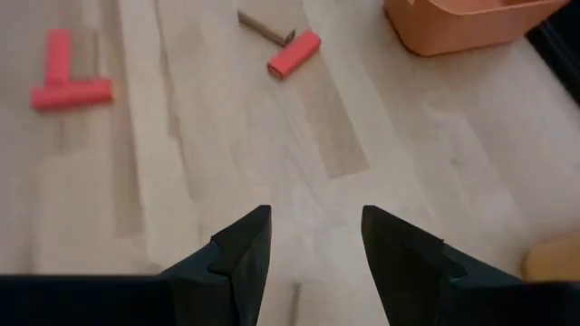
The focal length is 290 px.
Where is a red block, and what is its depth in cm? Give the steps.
Location: (301, 49)
Edge pixels: (287, 46), (301, 63)
Size in pixels = √((301 - 287)² + (63 - 46)²) = 22 px
True size ≈ 2.7 cm
Distance = focal length × true size / size in pixels = 290 × 2.7 / 22 = 35.6 cm
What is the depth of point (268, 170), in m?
0.304
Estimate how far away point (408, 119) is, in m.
0.343
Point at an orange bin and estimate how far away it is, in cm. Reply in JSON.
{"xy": [441, 26], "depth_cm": 32.4}
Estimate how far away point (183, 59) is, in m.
0.348
